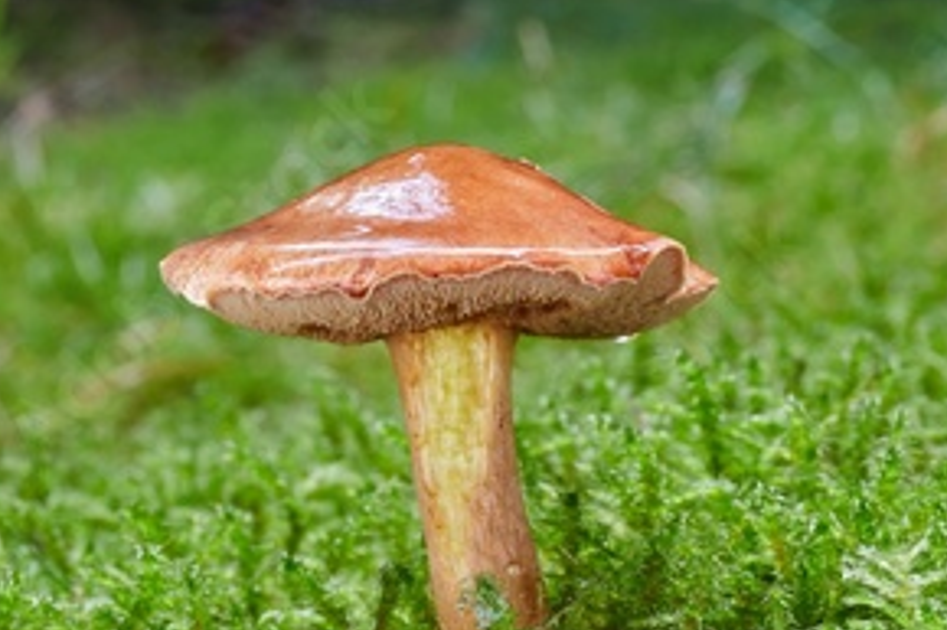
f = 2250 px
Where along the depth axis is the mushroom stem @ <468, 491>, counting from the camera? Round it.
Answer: roughly 30 centimetres
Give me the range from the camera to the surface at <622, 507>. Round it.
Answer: roughly 34 centimetres
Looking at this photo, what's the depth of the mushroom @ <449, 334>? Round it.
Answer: roughly 29 centimetres
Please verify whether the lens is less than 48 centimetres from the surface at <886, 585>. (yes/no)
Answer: yes
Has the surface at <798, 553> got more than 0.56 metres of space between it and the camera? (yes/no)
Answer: no
